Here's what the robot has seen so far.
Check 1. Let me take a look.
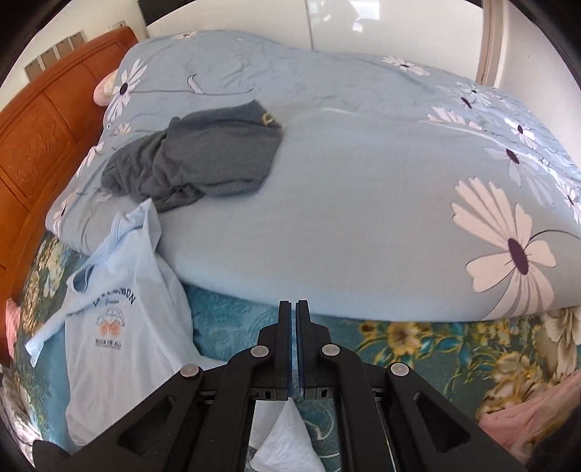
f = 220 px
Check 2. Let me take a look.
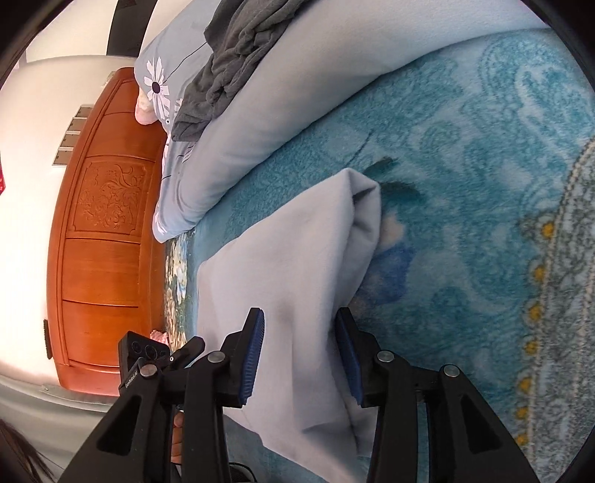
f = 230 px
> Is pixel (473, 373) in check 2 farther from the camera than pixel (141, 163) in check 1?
No.
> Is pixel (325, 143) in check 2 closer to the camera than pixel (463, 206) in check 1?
Yes.
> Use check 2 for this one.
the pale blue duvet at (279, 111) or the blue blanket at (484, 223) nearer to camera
The blue blanket.
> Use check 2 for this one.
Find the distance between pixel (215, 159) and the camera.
8.5 inches.
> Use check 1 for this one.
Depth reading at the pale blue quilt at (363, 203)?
9.7 inches.
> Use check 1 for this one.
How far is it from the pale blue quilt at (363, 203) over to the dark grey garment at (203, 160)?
9.2 inches.
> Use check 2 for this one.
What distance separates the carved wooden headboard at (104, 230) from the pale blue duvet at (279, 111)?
37.1 inches.
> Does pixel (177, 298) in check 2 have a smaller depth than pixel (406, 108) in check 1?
No.
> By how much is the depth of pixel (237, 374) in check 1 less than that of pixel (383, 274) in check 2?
1.7 inches.
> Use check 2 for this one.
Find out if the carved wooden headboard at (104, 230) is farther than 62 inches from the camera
No.
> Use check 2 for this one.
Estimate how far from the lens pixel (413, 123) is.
3.6 inches.
